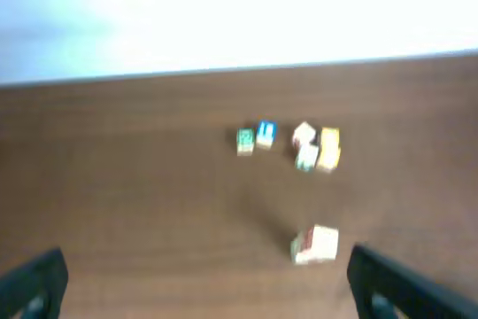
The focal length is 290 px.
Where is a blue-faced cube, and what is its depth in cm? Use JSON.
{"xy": [266, 127], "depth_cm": 53.7}
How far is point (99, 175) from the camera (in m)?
0.542
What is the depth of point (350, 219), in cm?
49.2
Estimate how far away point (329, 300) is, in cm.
44.1
